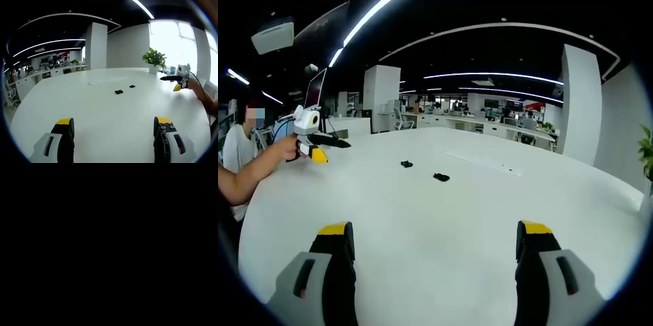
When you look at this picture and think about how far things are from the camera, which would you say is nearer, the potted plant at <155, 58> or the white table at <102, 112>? The white table
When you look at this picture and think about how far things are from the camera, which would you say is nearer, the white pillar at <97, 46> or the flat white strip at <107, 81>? The flat white strip
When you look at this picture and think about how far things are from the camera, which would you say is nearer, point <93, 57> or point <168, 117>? Point <168, 117>
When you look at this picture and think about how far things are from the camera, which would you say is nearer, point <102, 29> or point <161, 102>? Point <161, 102>
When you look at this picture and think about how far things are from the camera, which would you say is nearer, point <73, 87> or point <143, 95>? Point <143, 95>
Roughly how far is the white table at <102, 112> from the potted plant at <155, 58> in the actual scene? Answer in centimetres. Approx. 96.9 cm
